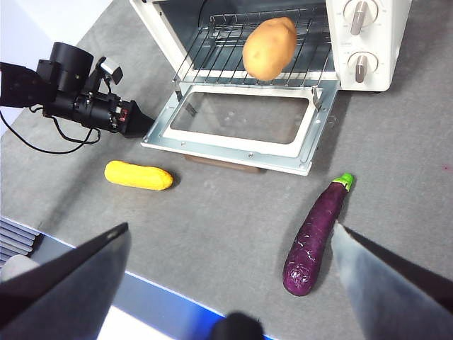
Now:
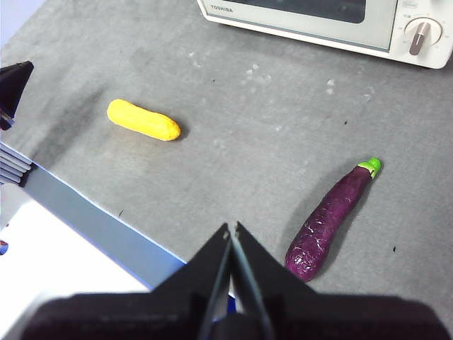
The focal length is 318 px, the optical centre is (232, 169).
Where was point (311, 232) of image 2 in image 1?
[301, 246]
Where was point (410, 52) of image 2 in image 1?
[357, 81]
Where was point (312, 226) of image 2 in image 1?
[301, 240]
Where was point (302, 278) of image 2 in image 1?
[300, 290]
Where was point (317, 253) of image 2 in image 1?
[310, 265]
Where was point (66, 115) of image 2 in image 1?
[66, 184]
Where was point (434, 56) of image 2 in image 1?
[378, 80]
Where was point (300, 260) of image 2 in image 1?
[295, 273]
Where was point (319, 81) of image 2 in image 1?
[288, 117]
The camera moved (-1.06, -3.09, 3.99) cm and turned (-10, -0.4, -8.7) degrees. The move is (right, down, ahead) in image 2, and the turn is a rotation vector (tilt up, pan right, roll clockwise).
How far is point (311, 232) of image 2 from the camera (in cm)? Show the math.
Match in image 1: (301, 246)
Lens distortion: small
Without the rotation = (301, 246) rotated by (10, 0.4, 8.7) degrees = (293, 199)
Disparity in y = 199 - 232 = -33 px
Pixels from centre = 199 - 169 = 30 px
Depth = (focal length * move down - pixels from centre * move ahead) / disparity = (318 * (-3.09) - 30 * 3.99) / (-33) = (-982.62 - 119.7) / (-33) = -1102.32 / (-33) = 33.4 cm
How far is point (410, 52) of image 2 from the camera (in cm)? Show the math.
Match in image 1: (357, 81)
Lens distortion: small
Without the rotation = (357, 81) rotated by (10, 0.4, 8.7) degrees = (384, 40)
Disparity in x = 384 - 410 = -26 px
Pixels from centre = 384 - 232 = 152 px
Depth = (focal length * move right - pixels from centre * move ahead) / disparity = (318 * (-1.06) - 152 * 3.99) / (-26) = (-337.08 - 606.48) / (-26) = -943.56 / (-26) = 36.3 cm
